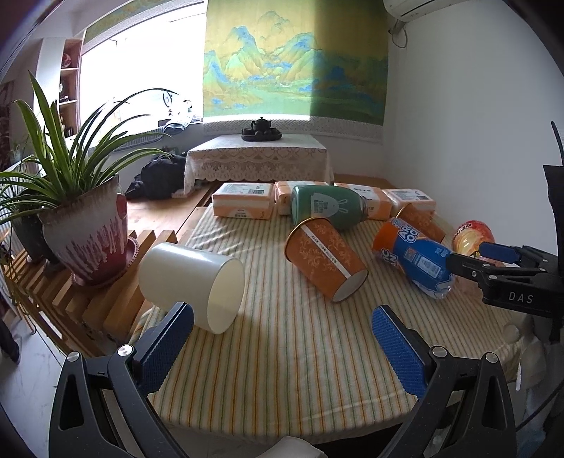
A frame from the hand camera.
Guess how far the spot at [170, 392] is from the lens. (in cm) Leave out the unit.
13.5

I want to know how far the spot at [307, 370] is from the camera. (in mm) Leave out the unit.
169

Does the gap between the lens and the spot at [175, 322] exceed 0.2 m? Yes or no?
no

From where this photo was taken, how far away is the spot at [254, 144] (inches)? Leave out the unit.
40.2

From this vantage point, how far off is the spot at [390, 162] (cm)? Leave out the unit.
159.3

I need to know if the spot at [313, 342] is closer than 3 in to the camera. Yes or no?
no

